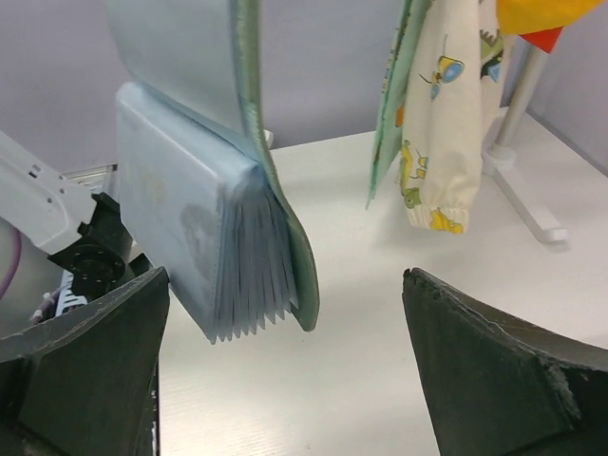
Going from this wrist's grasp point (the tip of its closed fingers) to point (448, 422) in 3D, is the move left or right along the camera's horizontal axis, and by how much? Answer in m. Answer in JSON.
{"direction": "right", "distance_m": 0.045}

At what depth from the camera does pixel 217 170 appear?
113mm

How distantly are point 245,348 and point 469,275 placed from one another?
0.976 feet

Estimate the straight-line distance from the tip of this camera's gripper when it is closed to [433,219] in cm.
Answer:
30.1

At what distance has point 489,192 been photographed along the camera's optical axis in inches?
25.25

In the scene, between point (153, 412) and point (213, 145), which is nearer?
point (213, 145)

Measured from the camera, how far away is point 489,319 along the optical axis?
96mm

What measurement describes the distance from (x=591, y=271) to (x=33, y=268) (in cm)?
75.1

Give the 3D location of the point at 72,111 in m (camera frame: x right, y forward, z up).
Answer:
(-0.376, 0.651, 0.190)

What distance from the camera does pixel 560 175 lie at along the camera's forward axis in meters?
0.664

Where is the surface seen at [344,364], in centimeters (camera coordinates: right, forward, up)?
(4.4, 45.5, -15.1)

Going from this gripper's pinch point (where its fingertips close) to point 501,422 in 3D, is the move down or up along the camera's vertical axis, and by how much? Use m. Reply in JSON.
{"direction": "down", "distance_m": 0.021}

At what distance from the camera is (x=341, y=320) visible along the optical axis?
494mm

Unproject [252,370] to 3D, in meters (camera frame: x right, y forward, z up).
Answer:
(-0.058, 0.453, -0.159)

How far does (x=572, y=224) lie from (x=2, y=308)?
0.785 metres

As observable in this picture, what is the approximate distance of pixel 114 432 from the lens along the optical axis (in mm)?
100

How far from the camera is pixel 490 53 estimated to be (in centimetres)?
39.2

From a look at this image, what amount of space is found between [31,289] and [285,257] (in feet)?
1.807

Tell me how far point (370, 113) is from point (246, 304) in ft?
2.320

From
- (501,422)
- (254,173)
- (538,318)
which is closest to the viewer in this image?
(501,422)

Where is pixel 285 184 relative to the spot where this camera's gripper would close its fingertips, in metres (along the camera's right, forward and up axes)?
(-0.024, 0.522, 0.088)

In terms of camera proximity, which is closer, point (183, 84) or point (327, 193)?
point (183, 84)

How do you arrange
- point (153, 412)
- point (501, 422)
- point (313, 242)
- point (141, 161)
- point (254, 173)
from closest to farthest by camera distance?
point (501, 422), point (254, 173), point (141, 161), point (153, 412), point (313, 242)

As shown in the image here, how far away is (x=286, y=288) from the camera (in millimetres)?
139

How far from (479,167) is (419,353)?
0.931ft

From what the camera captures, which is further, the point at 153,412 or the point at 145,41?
the point at 153,412

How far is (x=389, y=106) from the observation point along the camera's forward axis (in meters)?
0.434
